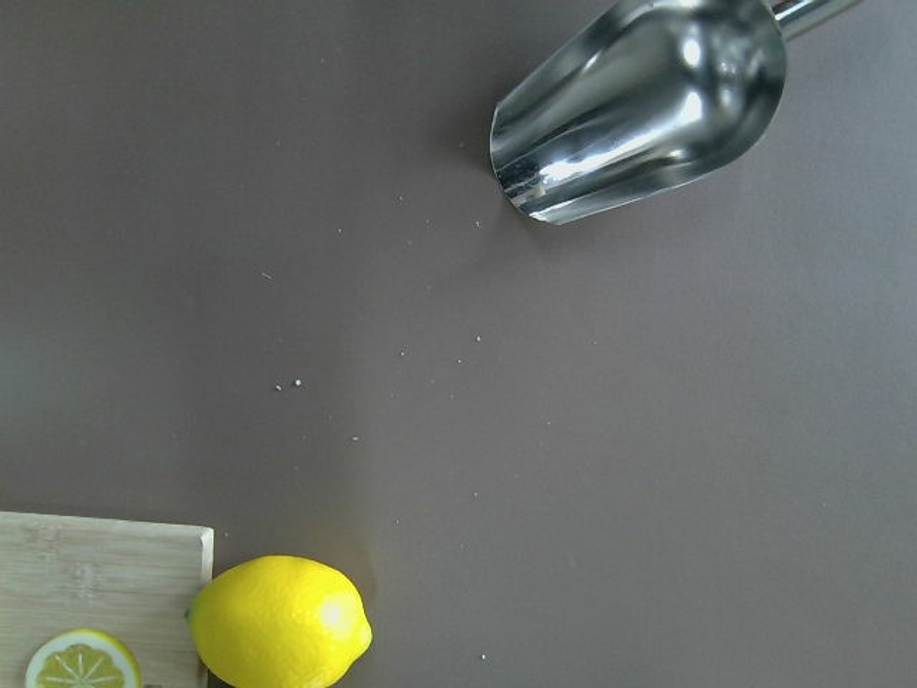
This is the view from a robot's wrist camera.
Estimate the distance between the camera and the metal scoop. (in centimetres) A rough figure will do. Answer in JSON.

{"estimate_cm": 33}

